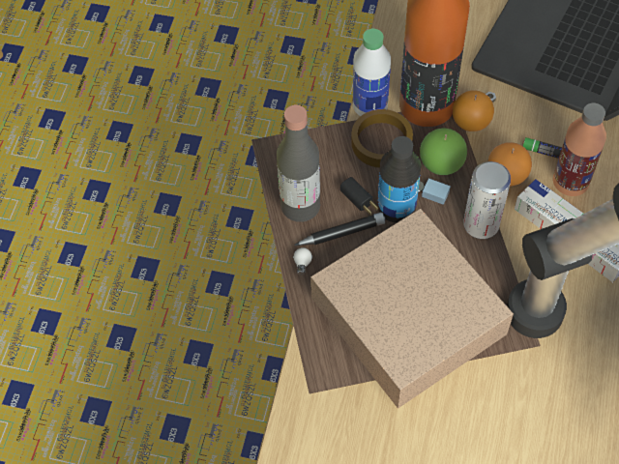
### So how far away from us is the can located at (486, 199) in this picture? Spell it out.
One hundred fifty-four centimetres

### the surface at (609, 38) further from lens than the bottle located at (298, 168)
Yes

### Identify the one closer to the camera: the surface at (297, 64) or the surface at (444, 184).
The surface at (444, 184)

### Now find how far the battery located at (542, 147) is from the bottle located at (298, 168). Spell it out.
Forty-one centimetres

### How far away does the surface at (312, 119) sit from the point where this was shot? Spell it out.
Two hundred seventy-five centimetres

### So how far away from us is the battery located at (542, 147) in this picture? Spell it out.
One hundred seventy centimetres

